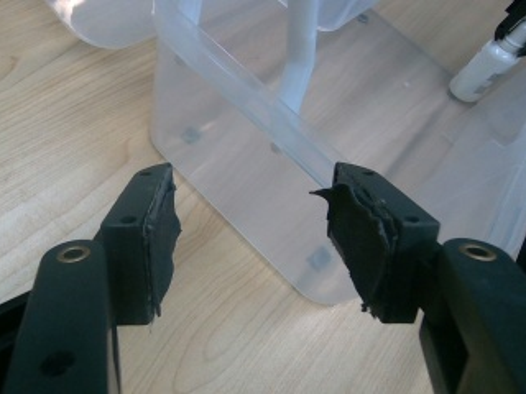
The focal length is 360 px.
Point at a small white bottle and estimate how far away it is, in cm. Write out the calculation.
Location: (495, 59)
Endpoints: (488, 42), (510, 66)
Apparent span = sqrt((510 - 488)^2 + (66 - 42)^2) = 33 px
True span ≈ 2.8 cm
Depth = focal length * true span / apparent span = 360 * 2.8 / 33 = 30.5 cm
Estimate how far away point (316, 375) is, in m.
0.195
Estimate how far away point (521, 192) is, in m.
0.161
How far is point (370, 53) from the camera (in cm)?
34.6
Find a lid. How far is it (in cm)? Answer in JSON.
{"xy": [110, 23], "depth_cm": 26.9}
